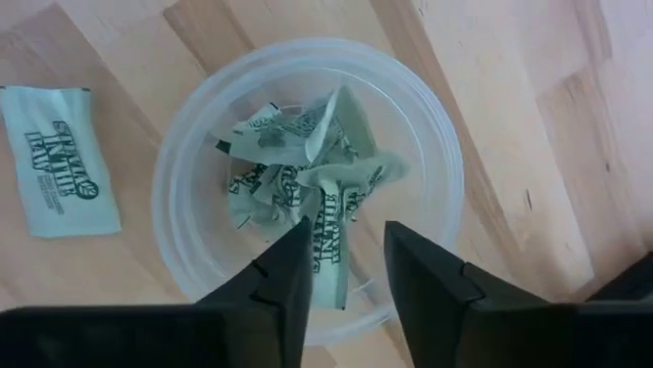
How far is it from the spot at pixel column 95, row 191 over to the spot at pixel column 322, row 33? Measure in meters. Answer: Taking depth into account, the spot at pixel column 95, row 191 and the spot at pixel column 322, row 33 are 0.120 m apart.
What's the distance to the spot at pixel column 528, row 183 from the camera position? Measure in meters. Answer: Along the camera's viewing axis, the spot at pixel column 528, row 183 is 0.192 m out.
I'm trying to figure out if the spot at pixel column 535, row 99 or the spot at pixel column 322, row 33 is closer to the camera. Which? Answer: Of the spot at pixel column 322, row 33 and the spot at pixel column 535, row 99, the one nearer the lens is the spot at pixel column 322, row 33.
Which is further into the scene, the spot at pixel column 645, row 176 or the spot at pixel column 103, row 39? Answer: As for the spot at pixel column 645, row 176 and the spot at pixel column 103, row 39, the farther away is the spot at pixel column 645, row 176.
dist the spot at pixel column 535, row 99 to the spot at pixel column 645, row 176? Measure in meters. Answer: A straight line from the spot at pixel column 535, row 99 to the spot at pixel column 645, row 176 would be 0.103 m long.
The spot at pixel column 95, row 191 is how far from the camera? Measure in meters. Answer: Measured from the camera, the spot at pixel column 95, row 191 is 0.140 m away.
Does the spot at pixel column 100, row 132 fall at a range of less than 0.1 m from the camera? (Y/N) Answer: N.
